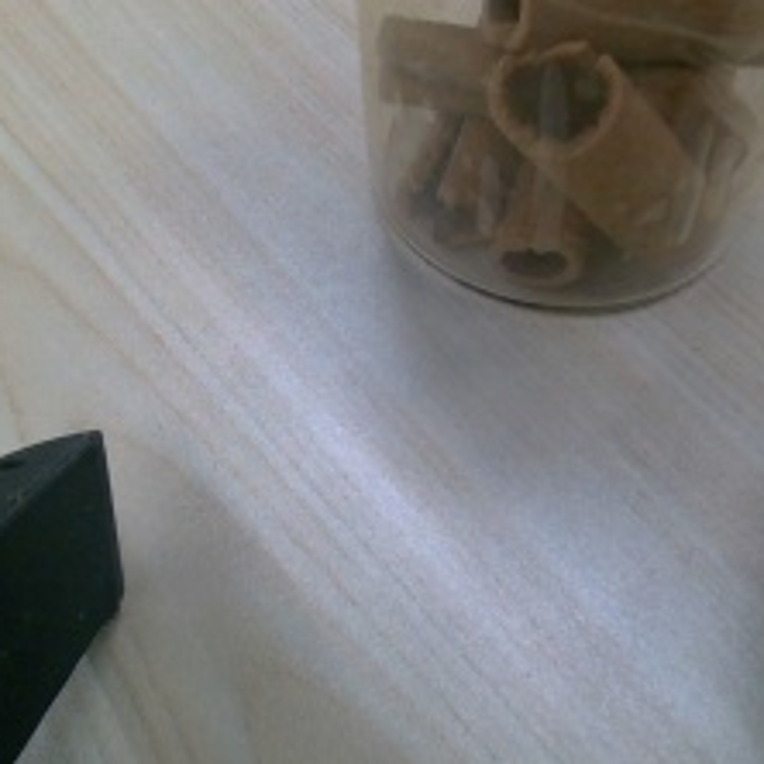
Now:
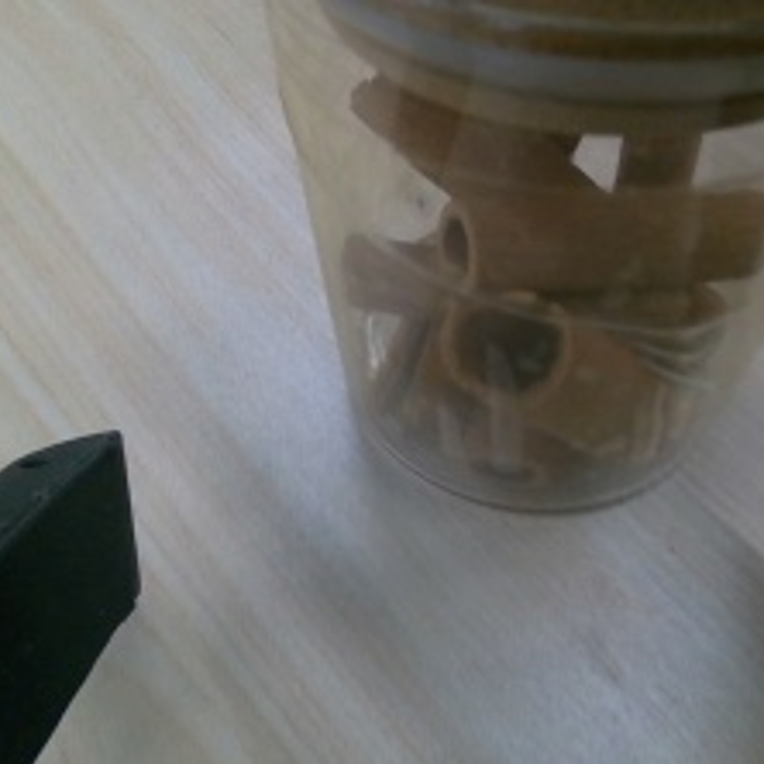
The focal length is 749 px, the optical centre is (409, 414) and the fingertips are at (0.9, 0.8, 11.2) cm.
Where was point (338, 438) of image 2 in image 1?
[366, 244]
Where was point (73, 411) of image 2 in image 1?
[94, 215]
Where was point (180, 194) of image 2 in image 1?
[199, 19]
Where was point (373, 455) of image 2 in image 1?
[401, 259]
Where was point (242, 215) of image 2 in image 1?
[263, 41]
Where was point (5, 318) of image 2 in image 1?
[19, 128]
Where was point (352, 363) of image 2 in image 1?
[383, 167]
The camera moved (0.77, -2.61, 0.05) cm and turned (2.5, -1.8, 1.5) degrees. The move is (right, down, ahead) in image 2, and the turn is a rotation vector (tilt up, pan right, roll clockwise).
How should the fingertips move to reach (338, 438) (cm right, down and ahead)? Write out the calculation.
Match in image 1: (366, 244)
Lens distortion: small
Without the rotation = (366, 244) rotated by (-2.5, 1.8, -1.5) degrees = (386, 279)
Disparity in y = 279 - 438 = -159 px
Pixels from centre = 279 - 414 = -135 px
Depth = (focal length * move down - pixels from centre * move ahead) / disparity = (749 * (-2.61) - (-135) * 0.05) / (-159) = (-1954.89 - (-6.75)) / (-159) = -1948.14 / (-159) = 12.3 cm
Right of the camera = (x - centre x) * depth / focal length = (338 - 409) * 12.3 / 749 = -1.2 cm
Down from the camera = (y - centre y) * depth / focal length = (438 - 414) * 12.3 / 749 = 0.4 cm
From the fingertips = (right, down, depth) - fingertips = (-1.2, 0.4, 12.3) - (0.9, 0.8, 11.2) = (-2.1, -0.4, 1.1) cm
Would the fingertips close on that exact spot? maybe
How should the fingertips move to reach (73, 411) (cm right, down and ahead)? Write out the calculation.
Match in image 1: (94, 215)
Lens distortion: small
Without the rotation = (94, 215) rotated by (-2.5, 1.8, -1.5) degrees = (120, 260)
Disparity in y = 260 - 411 = -151 px
Pixels from centre = 260 - 414 = -154 px
Depth = (focal length * move down - pixels from centre * move ahead) / disparity = (749 * (-2.61) - (-154) * 0.05) / (-151) = (-1954.89 - (-7.7)) / (-151) = -1947.19 / (-151) = 12.9 cm
Right of the camera = (x - centre x) * depth / focal length = (73 - 409) * 12.9 / 749 = -5.8 cm
Down from the camera = (y - centre y) * depth / focal length = (411 - 414) * 12.9 / 749 = -0.1 cm
From the fingertips = (right, down, depth) - fingertips = (-5.8, -0.1, 12.9) - (0.9, 0.8, 11.2) = (-6.7, -0.9, 1.7) cm
Would the fingertips close on that exact spot? no
